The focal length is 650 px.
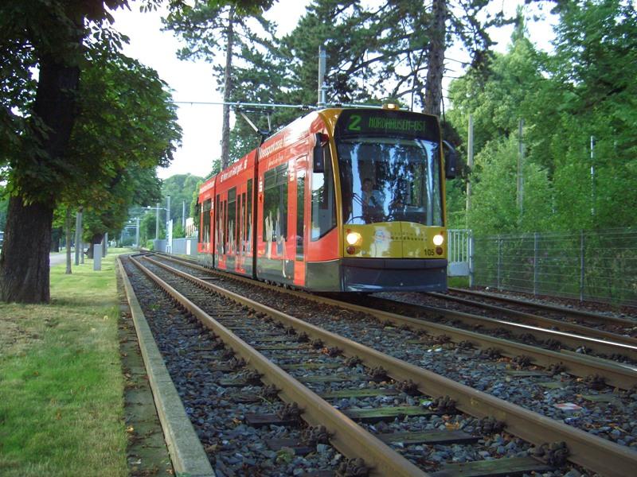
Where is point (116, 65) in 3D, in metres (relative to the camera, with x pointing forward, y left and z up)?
(12.26, 3.82, 3.28)

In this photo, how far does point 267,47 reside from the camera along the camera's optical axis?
3972 centimetres

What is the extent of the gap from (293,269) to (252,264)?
3.99 meters

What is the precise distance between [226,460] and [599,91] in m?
16.1

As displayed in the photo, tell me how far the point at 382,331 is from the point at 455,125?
158ft

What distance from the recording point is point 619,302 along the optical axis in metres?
13.4

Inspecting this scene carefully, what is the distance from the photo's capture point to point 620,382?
5.69m

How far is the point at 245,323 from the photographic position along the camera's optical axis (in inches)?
404

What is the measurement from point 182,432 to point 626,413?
331cm

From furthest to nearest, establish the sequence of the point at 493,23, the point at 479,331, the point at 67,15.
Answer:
the point at 493,23, the point at 67,15, the point at 479,331

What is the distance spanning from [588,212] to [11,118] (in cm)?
1191

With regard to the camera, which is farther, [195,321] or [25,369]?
[195,321]

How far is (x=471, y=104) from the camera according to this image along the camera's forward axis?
5316cm

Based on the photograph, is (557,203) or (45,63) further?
(557,203)

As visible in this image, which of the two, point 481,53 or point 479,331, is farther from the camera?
point 481,53

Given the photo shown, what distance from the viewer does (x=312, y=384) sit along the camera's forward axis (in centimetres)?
593

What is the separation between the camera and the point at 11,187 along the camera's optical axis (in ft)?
37.0

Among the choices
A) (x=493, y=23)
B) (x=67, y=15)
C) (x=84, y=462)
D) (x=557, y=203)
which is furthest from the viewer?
(x=493, y=23)

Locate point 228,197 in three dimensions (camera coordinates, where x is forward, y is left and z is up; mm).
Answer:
(19766, 2760, 1252)

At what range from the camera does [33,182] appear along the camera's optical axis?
36.3 feet

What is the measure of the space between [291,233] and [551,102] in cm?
1012

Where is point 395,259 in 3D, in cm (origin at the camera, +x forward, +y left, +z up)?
(1056, -125, -34)

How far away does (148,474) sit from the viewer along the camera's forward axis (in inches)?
140
